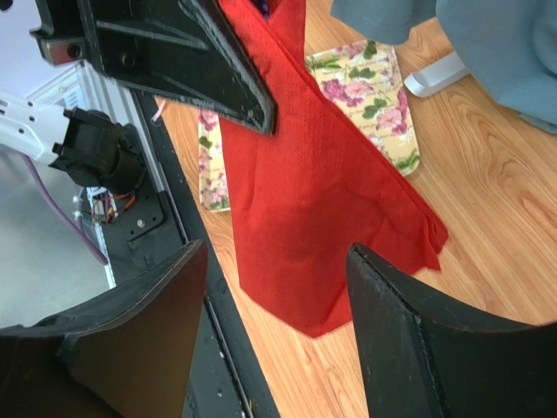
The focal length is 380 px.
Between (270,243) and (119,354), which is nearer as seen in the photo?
(119,354)

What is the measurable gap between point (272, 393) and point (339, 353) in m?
0.091

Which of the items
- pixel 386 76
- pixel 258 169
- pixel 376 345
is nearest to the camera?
pixel 376 345

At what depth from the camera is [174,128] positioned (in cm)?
60.3

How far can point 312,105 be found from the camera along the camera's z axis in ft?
0.402

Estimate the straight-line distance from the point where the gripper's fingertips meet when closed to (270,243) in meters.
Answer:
0.013

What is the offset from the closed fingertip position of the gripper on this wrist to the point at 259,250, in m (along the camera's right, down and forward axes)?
(-0.007, 0.002, 0.020)

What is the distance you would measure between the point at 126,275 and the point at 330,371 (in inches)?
12.38

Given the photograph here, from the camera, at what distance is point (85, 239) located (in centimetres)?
55.9

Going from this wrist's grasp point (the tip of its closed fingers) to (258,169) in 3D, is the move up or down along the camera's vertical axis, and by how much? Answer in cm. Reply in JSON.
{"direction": "up", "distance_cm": 3.3}

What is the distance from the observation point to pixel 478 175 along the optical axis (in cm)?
44.0

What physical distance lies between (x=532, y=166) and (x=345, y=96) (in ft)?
0.803

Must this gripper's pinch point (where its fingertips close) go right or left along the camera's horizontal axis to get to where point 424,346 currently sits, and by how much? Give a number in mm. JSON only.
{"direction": "right", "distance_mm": 29}

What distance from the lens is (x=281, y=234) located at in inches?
6.11

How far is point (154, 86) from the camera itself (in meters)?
0.158

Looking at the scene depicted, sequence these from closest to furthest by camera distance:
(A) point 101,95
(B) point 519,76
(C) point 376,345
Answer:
(C) point 376,345 < (B) point 519,76 < (A) point 101,95

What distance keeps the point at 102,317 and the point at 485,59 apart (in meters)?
0.436

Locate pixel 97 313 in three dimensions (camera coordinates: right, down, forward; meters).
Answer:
(-0.039, 0.022, 0.080)

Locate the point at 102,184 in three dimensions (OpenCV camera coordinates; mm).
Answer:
(-244, -33, 514)

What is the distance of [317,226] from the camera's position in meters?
0.150

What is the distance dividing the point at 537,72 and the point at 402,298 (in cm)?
44.2

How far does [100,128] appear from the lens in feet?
1.558

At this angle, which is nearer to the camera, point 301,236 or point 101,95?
point 301,236

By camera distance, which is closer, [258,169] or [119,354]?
[119,354]

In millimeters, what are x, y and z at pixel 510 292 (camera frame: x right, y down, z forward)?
(245, 89, 394)

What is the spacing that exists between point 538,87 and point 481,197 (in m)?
0.133

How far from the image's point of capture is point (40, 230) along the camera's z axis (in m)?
0.622
